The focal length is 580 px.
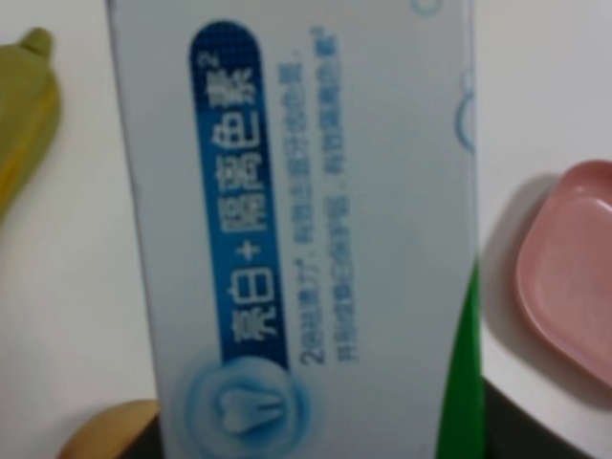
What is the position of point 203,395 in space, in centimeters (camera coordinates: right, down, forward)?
(-1.3, 2.2, 7.7)

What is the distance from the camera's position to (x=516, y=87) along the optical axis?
394 millimetres

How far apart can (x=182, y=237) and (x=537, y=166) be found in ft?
1.137

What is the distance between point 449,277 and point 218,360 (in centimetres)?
3.2

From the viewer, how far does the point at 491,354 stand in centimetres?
32.5

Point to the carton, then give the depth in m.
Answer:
[316, 229], 0.075 m

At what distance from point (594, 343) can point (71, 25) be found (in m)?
0.350

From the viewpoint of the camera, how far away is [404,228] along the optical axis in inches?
2.95

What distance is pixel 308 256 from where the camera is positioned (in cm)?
7.5

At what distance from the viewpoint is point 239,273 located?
0.075m

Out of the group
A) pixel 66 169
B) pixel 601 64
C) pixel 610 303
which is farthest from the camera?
pixel 601 64

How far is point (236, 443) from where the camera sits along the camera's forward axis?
78 millimetres

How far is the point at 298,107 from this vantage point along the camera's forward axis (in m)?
0.072

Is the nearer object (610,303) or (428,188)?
(428,188)

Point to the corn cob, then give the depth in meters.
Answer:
[24,124], 0.288 meters

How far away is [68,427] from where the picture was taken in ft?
0.872

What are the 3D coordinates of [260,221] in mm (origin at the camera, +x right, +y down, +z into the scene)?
(-6, -1, 74)

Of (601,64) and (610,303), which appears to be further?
(601,64)
